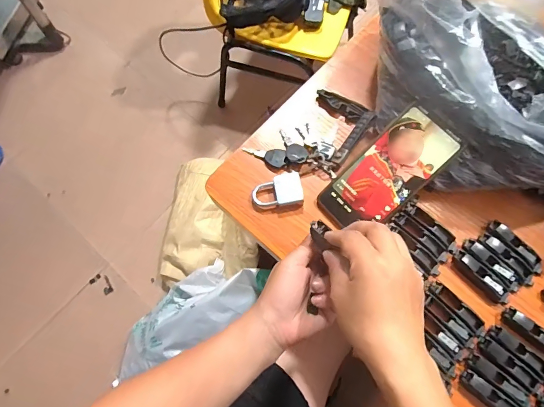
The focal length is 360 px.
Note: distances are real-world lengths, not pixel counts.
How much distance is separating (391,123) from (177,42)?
99.3 centimetres

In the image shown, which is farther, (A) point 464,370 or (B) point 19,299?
(B) point 19,299

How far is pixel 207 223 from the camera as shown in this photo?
3.135 feet

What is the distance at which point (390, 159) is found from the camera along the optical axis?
0.42 m

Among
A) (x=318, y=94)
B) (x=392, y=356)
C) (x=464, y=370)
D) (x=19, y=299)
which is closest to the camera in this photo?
(x=392, y=356)

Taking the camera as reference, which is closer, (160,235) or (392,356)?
(392,356)

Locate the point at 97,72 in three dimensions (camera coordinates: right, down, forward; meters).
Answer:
(-0.629, -0.474, 1.293)

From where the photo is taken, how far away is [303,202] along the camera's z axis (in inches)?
17.82

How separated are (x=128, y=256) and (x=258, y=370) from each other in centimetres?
82.8

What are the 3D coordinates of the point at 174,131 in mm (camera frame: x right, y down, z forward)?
(-326, -243, 1205)

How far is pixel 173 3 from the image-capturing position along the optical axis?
144.6cm

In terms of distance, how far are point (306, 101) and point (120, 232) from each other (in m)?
0.82

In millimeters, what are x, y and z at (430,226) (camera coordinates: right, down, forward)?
(188, 27, 427)

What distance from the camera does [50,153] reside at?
1.19 metres

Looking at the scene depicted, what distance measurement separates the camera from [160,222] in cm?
110.0

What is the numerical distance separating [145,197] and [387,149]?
0.91m

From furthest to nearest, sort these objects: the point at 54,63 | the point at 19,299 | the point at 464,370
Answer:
the point at 54,63 > the point at 19,299 > the point at 464,370

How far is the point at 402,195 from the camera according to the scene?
0.41 m

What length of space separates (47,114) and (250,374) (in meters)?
1.29

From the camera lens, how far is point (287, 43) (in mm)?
914

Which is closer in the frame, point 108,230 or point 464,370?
point 464,370

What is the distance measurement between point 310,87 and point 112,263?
82.3 centimetres

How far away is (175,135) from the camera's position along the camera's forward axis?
1.21 m
